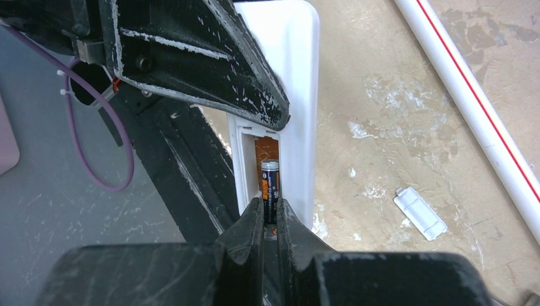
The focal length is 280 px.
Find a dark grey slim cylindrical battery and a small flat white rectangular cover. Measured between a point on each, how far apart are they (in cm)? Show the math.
Dark grey slim cylindrical battery: at (270, 181), depth ≈ 13.8 cm
Small flat white rectangular cover: at (419, 214), depth ≈ 29.0 cm
Difference across the image ≈ 16.2 cm
Depth difference = 29.0 − 13.8 = 15.2 cm
Distance = √(difference across the image² + depth difference²) = √(16.2² + 15.2²) = 22.2 cm
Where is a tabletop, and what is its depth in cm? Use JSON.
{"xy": [383, 127], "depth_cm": 30.4}
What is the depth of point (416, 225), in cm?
29.0
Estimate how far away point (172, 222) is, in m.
0.357
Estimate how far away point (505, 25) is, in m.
0.281
